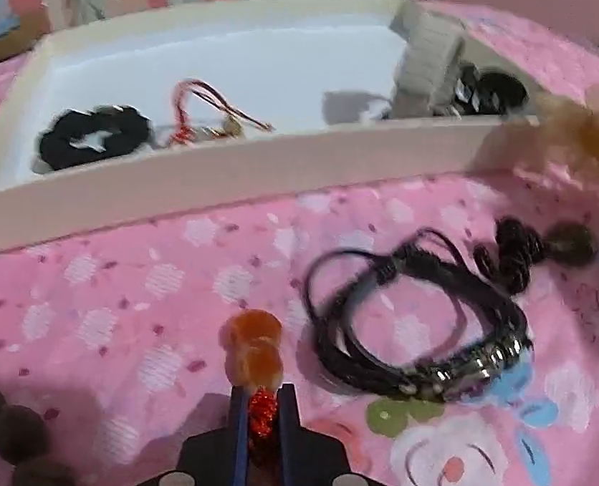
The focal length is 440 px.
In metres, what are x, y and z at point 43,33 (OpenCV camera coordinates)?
(-0.573, -0.507, 0.822)

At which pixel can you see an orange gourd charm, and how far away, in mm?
(254, 348), 135 mm

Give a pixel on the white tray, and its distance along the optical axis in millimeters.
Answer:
[188, 186], 178 millimeters

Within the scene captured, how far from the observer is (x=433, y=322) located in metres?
0.150

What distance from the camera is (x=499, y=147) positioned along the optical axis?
0.209m

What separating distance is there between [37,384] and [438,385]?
0.130m

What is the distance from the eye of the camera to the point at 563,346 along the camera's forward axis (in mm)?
142

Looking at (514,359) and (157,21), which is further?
(157,21)

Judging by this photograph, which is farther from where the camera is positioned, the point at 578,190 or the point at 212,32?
the point at 212,32

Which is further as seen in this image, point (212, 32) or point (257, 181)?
point (212, 32)

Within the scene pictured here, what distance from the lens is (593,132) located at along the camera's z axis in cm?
16.7

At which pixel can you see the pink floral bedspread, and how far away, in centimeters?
[46, 322], 14.3 centimeters

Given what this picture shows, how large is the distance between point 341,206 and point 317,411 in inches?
3.79

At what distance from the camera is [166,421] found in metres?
0.120

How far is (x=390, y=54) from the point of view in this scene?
1.100 feet

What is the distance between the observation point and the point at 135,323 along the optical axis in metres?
0.145

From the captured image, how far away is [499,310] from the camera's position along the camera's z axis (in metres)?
0.146

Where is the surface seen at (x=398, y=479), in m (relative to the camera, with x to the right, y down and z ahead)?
(0.029, 0.065, 0.109)

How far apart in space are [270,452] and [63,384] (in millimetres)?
74

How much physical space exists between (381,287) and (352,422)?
5.4 cm
